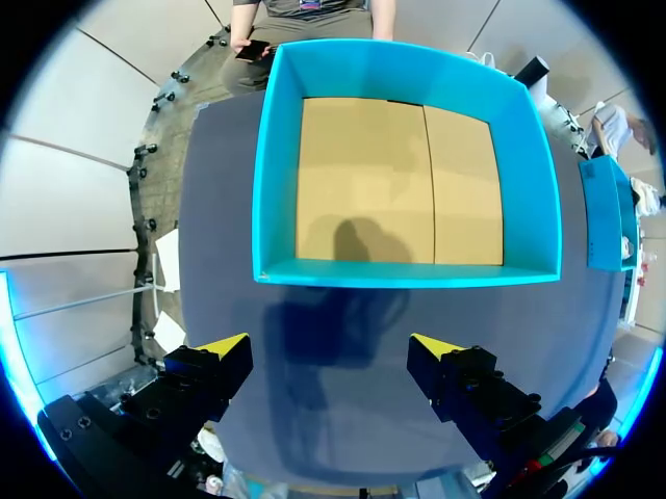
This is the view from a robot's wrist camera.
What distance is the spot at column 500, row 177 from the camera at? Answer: About 11.6 inches.
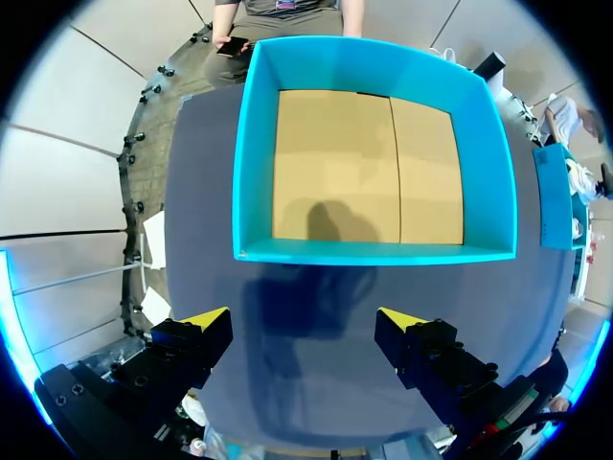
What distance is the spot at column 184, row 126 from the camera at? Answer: About 13.1 inches.
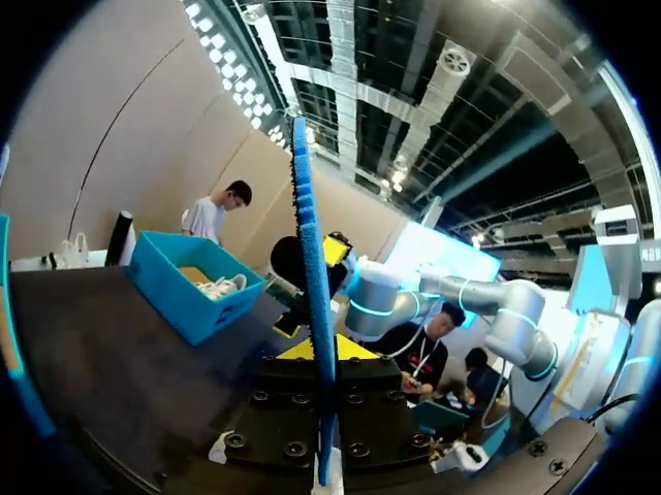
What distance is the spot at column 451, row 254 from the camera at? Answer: About 69.5 inches.
